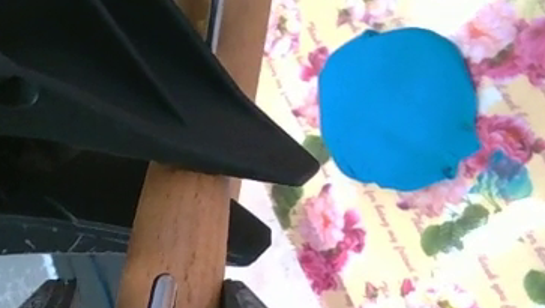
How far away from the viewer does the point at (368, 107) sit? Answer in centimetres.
35.8 centimetres
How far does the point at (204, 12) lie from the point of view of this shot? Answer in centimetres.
15.8 centimetres
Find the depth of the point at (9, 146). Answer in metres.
0.170 metres
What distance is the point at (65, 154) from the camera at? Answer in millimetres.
177 millimetres
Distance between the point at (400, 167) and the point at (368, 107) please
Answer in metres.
0.037 metres
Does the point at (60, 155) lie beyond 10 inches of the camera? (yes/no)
no
